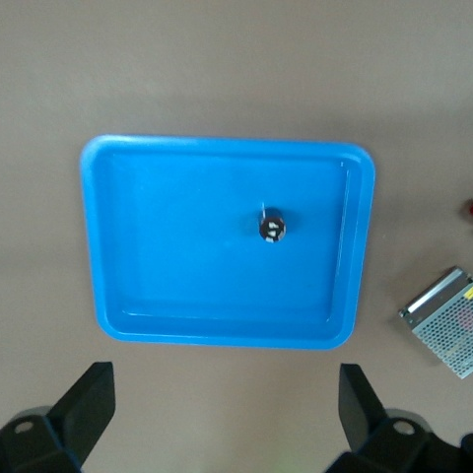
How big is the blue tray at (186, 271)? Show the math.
Physical span ≈ 32.8 cm
Edge pixels: (88, 237), (363, 247)
Span in the image = √((363 - 88)² + (247 - 237)²) = 275 px
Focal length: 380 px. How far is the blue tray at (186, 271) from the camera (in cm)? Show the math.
Depth = focal length × physical span / span in the image = 380 × 32.8 / 275 = 45.3 cm
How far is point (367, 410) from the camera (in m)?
0.12
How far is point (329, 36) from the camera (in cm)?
40.9
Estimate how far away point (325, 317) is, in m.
0.51
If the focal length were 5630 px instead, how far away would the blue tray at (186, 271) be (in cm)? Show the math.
Depth = focal length × physical span / span in the image = 5630 × 32.8 / 275 = 671.5 cm
